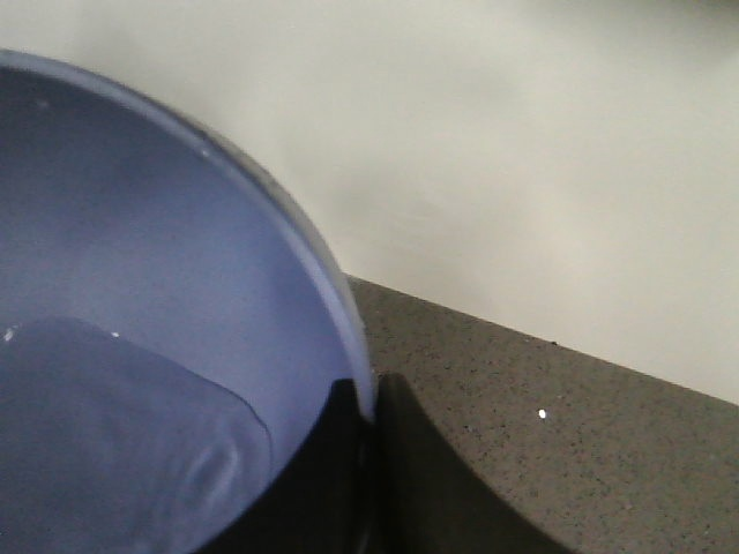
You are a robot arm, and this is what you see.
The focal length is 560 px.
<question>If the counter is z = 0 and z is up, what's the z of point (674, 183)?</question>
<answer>about 6.4 inches</answer>
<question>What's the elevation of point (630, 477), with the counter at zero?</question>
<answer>about 0.0 inches</answer>
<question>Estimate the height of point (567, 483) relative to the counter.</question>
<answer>about 0.0 inches</answer>
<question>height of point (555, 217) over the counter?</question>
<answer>about 4.5 inches</answer>
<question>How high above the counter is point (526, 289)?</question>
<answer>about 1.4 inches</answer>
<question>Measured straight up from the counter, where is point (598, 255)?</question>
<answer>about 3.6 inches</answer>
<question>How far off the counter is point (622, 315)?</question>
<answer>about 1.2 inches</answer>
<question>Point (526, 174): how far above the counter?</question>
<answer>about 5.6 inches</answer>
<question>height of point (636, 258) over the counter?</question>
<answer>about 3.9 inches</answer>
